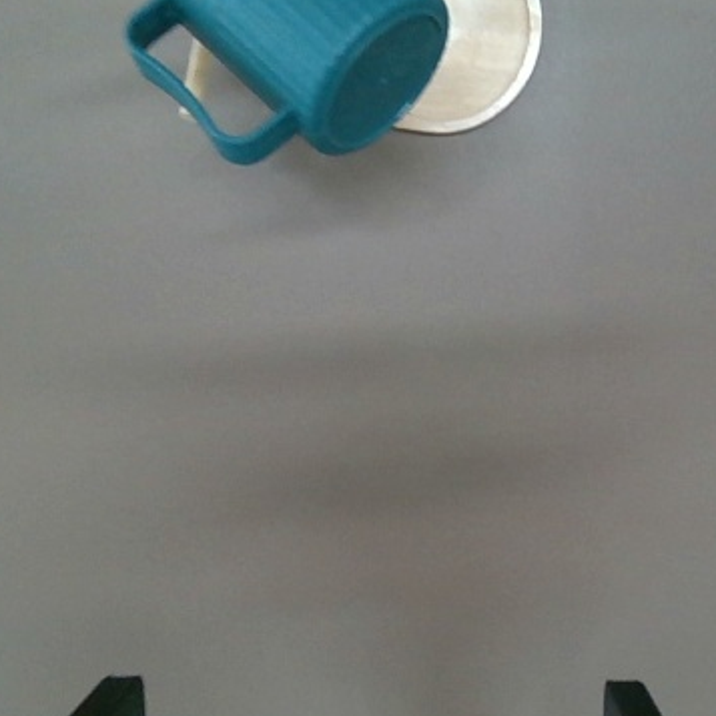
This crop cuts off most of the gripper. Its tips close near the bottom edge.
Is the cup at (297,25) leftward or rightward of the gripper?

left

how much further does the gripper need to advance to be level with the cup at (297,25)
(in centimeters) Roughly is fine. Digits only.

13

